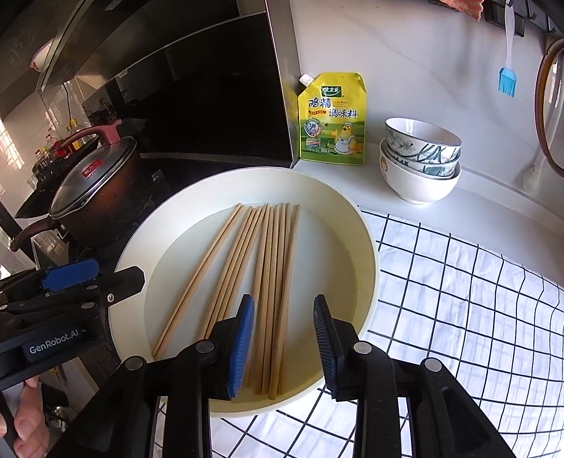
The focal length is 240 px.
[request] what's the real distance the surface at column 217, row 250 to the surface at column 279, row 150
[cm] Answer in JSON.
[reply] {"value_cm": 23.3}
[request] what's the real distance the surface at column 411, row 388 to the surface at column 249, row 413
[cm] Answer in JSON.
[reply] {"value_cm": 11.6}
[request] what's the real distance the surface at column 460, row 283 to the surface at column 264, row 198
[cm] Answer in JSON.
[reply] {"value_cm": 29.2}
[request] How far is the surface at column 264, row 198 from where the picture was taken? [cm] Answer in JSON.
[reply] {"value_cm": 33.2}
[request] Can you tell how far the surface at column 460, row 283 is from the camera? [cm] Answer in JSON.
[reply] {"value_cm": 23.1}
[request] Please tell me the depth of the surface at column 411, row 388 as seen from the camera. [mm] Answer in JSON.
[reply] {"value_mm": 57}
